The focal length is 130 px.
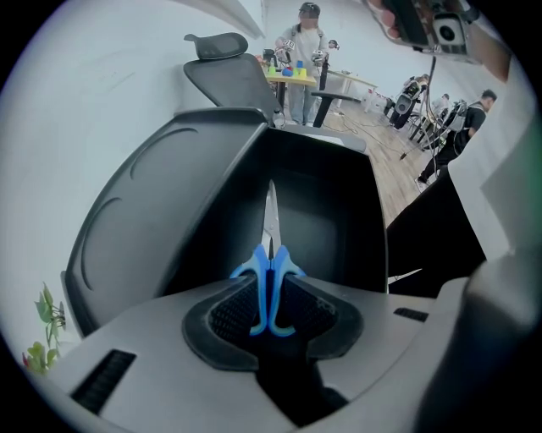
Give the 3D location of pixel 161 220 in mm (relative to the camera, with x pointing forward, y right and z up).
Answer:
(65, -68, -3)

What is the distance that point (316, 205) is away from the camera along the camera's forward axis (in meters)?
0.142

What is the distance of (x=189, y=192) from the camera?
0.242 feet

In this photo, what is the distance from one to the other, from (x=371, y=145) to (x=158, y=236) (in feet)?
7.701

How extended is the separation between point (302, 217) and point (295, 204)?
1.8cm

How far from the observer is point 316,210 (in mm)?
139

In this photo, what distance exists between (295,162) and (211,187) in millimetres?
107

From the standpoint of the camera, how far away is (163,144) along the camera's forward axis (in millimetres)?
104

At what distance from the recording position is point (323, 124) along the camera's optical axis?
5.629ft

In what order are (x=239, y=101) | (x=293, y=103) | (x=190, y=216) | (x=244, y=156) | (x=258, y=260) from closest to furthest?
(x=190, y=216), (x=244, y=156), (x=258, y=260), (x=239, y=101), (x=293, y=103)

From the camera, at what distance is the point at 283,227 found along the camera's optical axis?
0.131 m

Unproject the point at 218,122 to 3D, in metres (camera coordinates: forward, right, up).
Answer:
(0.114, -0.056, 0.100)

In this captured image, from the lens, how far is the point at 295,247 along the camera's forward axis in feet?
0.403

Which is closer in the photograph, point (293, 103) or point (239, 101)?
point (239, 101)

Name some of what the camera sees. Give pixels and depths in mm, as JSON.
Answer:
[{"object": "box", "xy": [331, 211], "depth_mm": 139}]

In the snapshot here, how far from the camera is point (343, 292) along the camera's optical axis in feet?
0.201

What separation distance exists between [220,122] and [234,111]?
0.019m

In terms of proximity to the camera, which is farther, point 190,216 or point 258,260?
point 258,260
